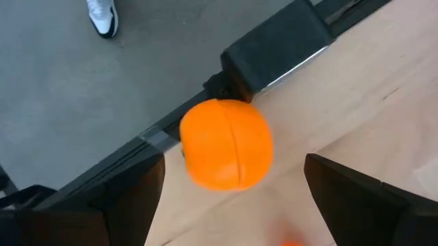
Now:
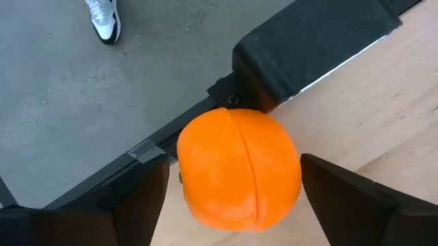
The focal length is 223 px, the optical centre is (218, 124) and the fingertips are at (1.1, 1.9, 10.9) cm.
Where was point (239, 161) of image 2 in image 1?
[226, 141]
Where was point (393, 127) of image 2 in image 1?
[351, 114]
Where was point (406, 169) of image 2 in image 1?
[362, 147]
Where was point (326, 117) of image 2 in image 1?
[297, 105]
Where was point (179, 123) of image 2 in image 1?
[181, 111]
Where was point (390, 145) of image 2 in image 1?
[349, 128]
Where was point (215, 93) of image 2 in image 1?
[209, 87]
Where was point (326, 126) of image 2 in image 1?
[297, 113]
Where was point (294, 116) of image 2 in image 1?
[272, 105]
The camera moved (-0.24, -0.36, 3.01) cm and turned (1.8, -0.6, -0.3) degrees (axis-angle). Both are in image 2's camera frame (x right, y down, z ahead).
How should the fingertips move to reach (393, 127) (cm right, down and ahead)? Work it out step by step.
Same point in image 1: (351, 114)
Lens distortion: small
Without the rotation = (351, 114) rotated by (-1.8, 0.6, 0.3) degrees = (354, 122)
Parallax in x = 354 - 393 = -39 px
Pixels from centre = 354 - 218 = 136 px
Depth = (focal length * move right - pixels from centre * move ahead) / parallax = (223 * (-0.24) - 136 * 3.01) / (-39) = (-53.52 - 409.36) / (-39) = -462.88 / (-39) = 11.9 cm
Right of the camera = (x - centre x) * depth / focal length = (393 - 218) * 11.9 / 223 = 9.3 cm
Down from the camera = (y - centre y) * depth / focal length = (127 - 124) * 11.9 / 223 = 0.2 cm
From the fingertips = (right, down, depth) - fingertips = (9.3, 0.2, 11.9) - (1.1, 1.9, 10.9) = (8.2, -1.7, 1.0) cm
Is that point where the fingertips would close? no
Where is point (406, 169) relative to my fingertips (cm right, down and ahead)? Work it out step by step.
Same point in image 1: (362, 147)
Lens distortion: small
Without the rotation = (362, 147) rotated by (-1.8, 0.6, 0.3) degrees = (366, 155)
Parallax in x = 366 - 406 = -40 px
Pixels from centre = 366 - 218 = 148 px
Depth = (focal length * move right - pixels from centre * move ahead) / parallax = (223 * (-0.24) - 148 * 3.01) / (-40) = (-53.52 - 445.48) / (-40) = -499 / (-40) = 12.5 cm
Right of the camera: about 10.8 cm
Down from the camera: about 2.6 cm
From the fingertips = (right, down, depth) - fingertips = (10.8, 2.6, 12.5) - (1.1, 1.9, 10.9) = (9.7, 0.7, 1.6) cm
Is that point where the fingertips would close? no
